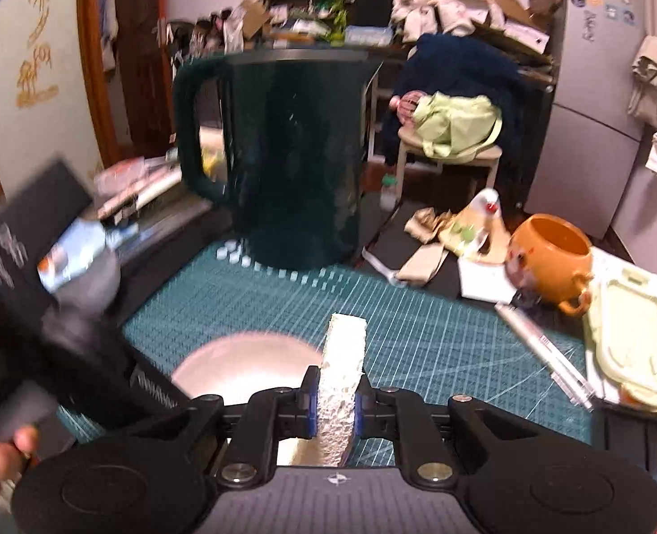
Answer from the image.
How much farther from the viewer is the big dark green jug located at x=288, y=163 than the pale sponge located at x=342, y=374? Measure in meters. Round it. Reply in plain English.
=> 0.19 m.
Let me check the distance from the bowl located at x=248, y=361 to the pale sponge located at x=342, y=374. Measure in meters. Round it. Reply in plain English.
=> That's roughly 0.10 m.
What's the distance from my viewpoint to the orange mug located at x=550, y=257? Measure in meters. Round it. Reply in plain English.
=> Estimated at 0.29 m.
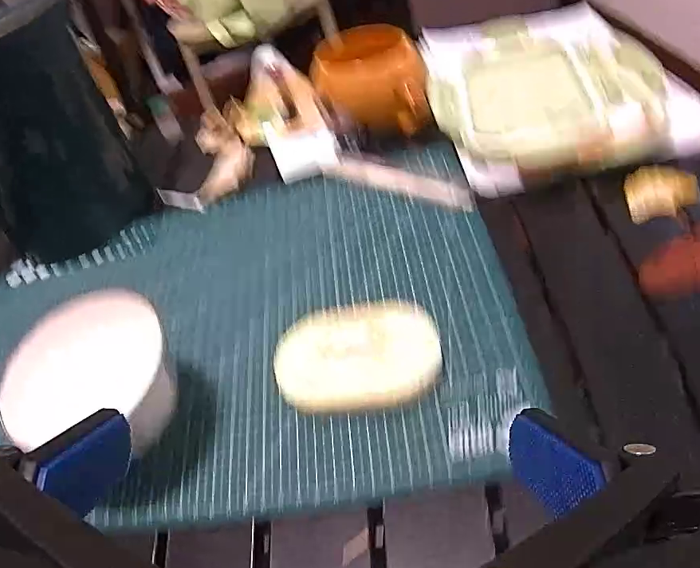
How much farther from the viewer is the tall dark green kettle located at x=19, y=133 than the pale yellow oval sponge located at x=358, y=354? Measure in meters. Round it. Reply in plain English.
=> 0.09 m.
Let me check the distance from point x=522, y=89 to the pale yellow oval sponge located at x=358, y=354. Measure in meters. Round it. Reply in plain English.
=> That's roughly 0.30 m.
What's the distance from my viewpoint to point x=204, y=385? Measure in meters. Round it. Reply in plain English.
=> Estimated at 0.37 m.
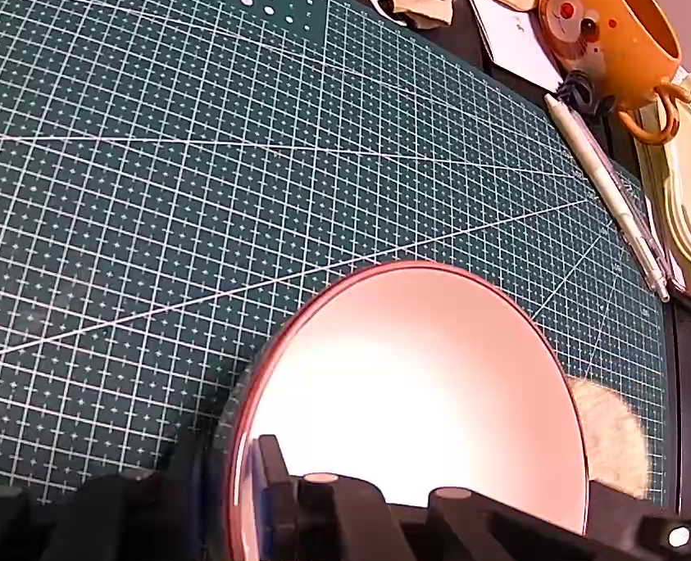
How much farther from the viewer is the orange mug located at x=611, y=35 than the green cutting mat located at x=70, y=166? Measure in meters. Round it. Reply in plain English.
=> 0.16 m.
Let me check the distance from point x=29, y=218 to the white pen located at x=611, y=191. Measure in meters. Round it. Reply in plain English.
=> That's roughly 0.32 m.
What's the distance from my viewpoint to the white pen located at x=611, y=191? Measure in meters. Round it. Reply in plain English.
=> Estimated at 0.34 m.
